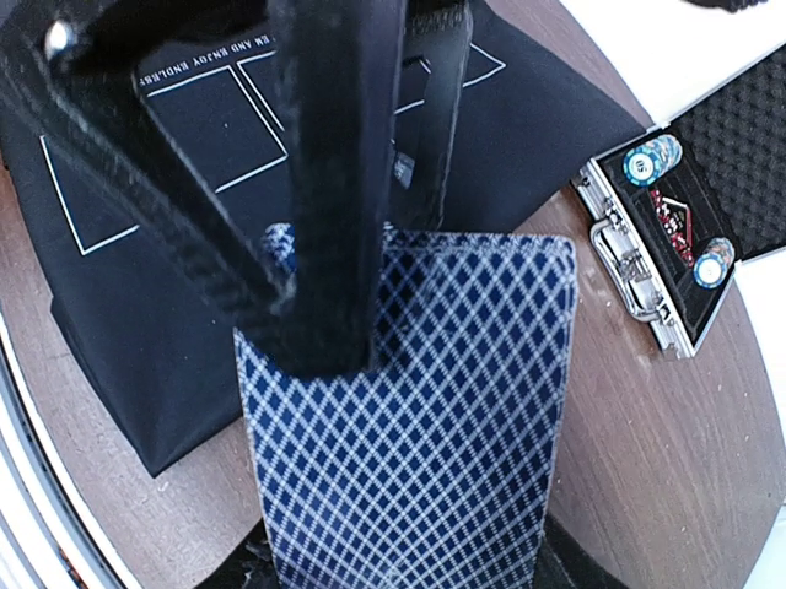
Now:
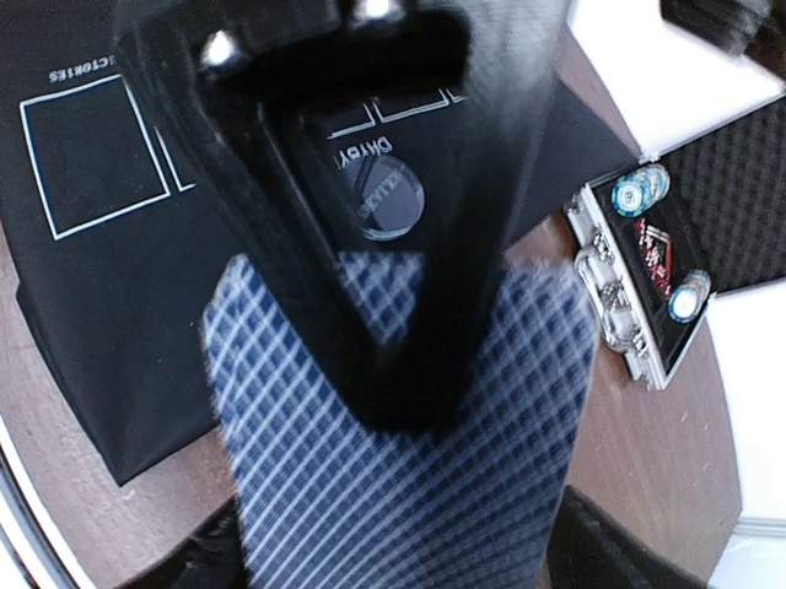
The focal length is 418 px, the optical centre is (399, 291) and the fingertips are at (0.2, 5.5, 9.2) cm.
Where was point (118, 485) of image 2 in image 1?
[152, 477]
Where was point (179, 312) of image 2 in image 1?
[202, 311]
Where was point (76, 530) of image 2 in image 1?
[115, 523]
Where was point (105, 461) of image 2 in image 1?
[139, 455]
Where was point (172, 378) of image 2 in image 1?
[199, 372]
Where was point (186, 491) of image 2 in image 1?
[217, 480]
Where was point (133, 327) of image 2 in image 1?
[160, 328]
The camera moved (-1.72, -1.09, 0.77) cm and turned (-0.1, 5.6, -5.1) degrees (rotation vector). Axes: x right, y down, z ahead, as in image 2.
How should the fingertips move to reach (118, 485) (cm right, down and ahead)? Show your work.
Same point in image 1: (152, 477)
Lens distortion: too large to triangulate
Depth by eye ≈ 15.8 cm
Right of the camera ≈ -13.8 cm
Down from the camera ≈ 9.6 cm
From the fingertips = (right, down, depth) − fingertips = (-13.8, 9.6, 15.8) − (0.2, 5.5, 9.2) = (-14.0, 4.1, 6.6) cm
If I closed now, would that point be between the fingertips? no
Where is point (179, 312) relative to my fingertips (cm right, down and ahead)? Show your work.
Same point in image 1: (202, 311)
Lens distortion: too large to triangulate
Depth by eye ≈ 19.7 cm
Right of the camera ≈ -11.4 cm
Down from the camera ≈ 1.1 cm
From the fingertips = (right, down, depth) − fingertips = (-11.4, 1.1, 19.7) − (0.2, 5.5, 9.2) = (-11.6, -4.4, 10.5) cm
If I closed now, would that point be between the fingertips? no
